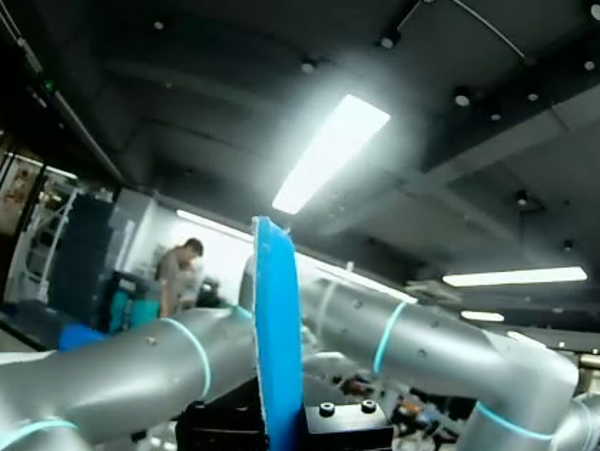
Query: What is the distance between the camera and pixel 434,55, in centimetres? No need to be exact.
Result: About 174 centimetres.
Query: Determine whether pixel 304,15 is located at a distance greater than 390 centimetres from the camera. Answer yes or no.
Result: no
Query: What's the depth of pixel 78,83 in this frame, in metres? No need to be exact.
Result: Approximately 2.51 metres.
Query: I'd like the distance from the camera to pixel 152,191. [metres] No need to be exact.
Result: Roughly 4.72 metres.
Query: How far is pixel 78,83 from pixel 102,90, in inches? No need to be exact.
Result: Around 18 inches.
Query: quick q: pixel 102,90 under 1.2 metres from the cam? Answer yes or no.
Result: no
